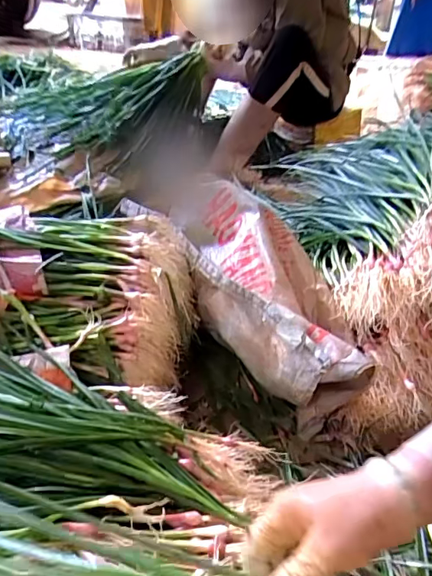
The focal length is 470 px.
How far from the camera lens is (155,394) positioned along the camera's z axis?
56.8 centimetres

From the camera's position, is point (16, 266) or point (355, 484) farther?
point (16, 266)

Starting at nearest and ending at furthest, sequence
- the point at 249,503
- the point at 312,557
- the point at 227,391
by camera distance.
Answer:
the point at 312,557
the point at 249,503
the point at 227,391

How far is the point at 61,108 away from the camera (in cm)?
165.5

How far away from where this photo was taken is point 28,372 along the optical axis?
569 millimetres

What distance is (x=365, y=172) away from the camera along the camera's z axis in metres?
0.817

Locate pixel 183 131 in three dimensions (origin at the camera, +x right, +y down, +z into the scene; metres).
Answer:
(-0.113, -0.560, 1.793)

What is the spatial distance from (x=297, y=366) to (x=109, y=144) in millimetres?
1179

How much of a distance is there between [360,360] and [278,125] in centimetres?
141.8

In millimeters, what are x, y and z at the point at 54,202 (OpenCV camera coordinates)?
(-456, -238, 1404)

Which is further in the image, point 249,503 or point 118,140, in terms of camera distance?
point 118,140

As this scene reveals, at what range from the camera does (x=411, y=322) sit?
624 millimetres

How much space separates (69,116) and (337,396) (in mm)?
1376

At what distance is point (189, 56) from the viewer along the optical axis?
5.637 feet

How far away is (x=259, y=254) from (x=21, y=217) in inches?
14.36

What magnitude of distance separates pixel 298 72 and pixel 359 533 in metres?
1.523

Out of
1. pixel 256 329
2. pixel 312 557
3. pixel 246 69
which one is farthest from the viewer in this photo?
pixel 246 69

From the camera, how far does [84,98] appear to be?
1622mm

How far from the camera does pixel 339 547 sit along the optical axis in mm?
250

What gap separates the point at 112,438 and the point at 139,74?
4.592ft

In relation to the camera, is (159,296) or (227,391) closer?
(159,296)

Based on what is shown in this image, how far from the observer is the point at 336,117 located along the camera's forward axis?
193.5 centimetres

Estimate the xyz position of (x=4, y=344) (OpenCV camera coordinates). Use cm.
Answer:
(-27.2, 7.5, 62.0)
